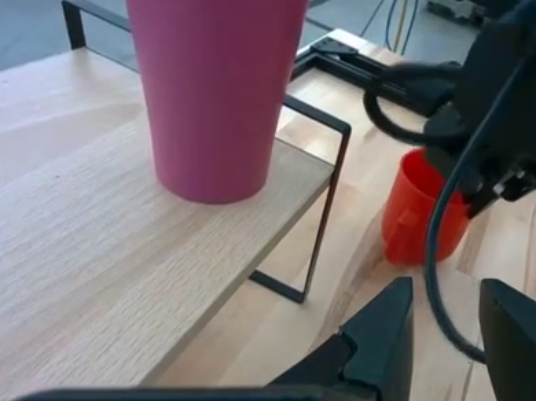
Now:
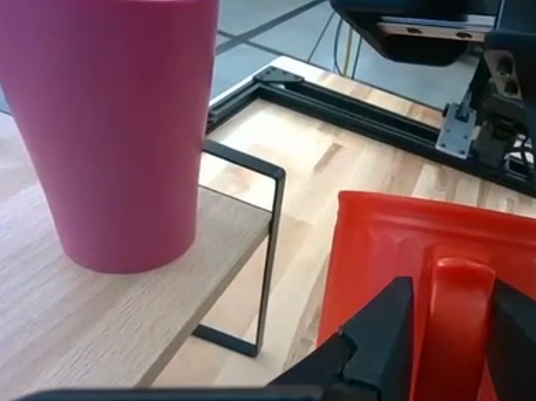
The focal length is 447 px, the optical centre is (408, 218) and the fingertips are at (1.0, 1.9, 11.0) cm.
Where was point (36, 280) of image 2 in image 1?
[137, 201]
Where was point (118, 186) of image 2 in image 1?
[213, 122]
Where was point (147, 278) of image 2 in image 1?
[226, 210]
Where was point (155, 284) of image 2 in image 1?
[233, 216]
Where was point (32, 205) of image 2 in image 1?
[132, 137]
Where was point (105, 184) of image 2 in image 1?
[203, 119]
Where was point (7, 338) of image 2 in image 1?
[106, 252]
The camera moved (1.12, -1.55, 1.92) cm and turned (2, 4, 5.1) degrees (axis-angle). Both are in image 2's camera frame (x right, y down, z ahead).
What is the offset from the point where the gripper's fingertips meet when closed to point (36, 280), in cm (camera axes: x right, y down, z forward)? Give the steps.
Match in image 1: (137, 201)
Lens distortion: small
Without the rotation = (137, 201) rotated by (-2, -4, -5.1) degrees = (93, 243)
Parallax in x = 93 - 36 = 57 px
Pixels from centre = 93 - 408 = -315 px
Depth = (focal length · move right - pixels from centre · move ahead) / parallax = (447 · 1.12 - (-315) · 1.92) / 57 = (500.64 - (-604.8)) / 57 = 1105.44 / 57 = 19.4 cm
Right of the camera ≈ -16.4 cm
Down from the camera ≈ 2.8 cm
From the fingertips = (right, down, depth) - fingertips = (-16.4, 2.8, 19.4) - (1.0, 1.9, 11.0) = (-17.4, 0.9, 8.4) cm
If I closed now, would that point be between the fingertips? no
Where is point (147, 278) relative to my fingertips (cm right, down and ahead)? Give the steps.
Match in image 1: (226, 210)
Lens distortion: small
Without the rotation = (226, 210) rotated by (-2, -4, -5.1) degrees = (189, 244)
Parallax in x = 189 - 147 = 42 px
Pixels from centre = 189 - 408 = -219 px
Depth = (focal length · move right - pixels from centre · move ahead) / parallax = (447 · 1.12 - (-219) · 1.92) / 42 = (500.64 - (-420.48)) / 42 = 921.12 / 42 = 21.9 cm
Right of the camera = (x - centre x) · depth / focal length = (147 - 408) · 21.9 / 447 = -12.8 cm
Down from the camera = (y - centre y) · depth / focal length = (278 - 218) · 21.9 / 447 = 2.9 cm
From the fingertips = (right, down, depth) - fingertips = (-12.8, 2.9, 21.9) - (1.0, 1.9, 11.0) = (-13.8, 1.0, 10.9) cm
If I closed now, would that point be between the fingertips? no
